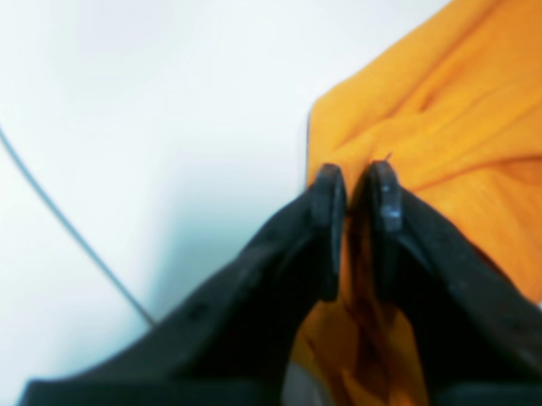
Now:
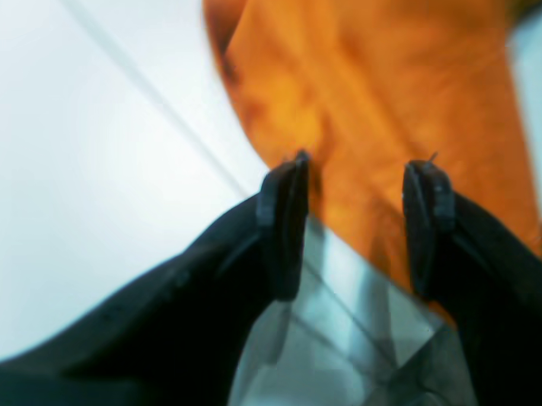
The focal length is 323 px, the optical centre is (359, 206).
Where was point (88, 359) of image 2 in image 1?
on the gripper
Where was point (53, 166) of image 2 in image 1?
out of view
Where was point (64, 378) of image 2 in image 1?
on the gripper
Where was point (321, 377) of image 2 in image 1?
out of view
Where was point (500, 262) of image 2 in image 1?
on the gripper
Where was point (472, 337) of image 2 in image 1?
on the gripper
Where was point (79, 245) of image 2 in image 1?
out of view
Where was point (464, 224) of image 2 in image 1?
on the gripper
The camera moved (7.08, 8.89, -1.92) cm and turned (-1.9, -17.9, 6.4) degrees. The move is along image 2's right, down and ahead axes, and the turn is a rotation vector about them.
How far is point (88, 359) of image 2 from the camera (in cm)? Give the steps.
Match in image 1: it moves with the camera, so can't triangulate
Depth by eye ≈ 4.6 cm
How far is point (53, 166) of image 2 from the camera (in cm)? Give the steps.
Match in image 1: out of view, so can't triangulate
Depth by eye ≈ 12.5 cm
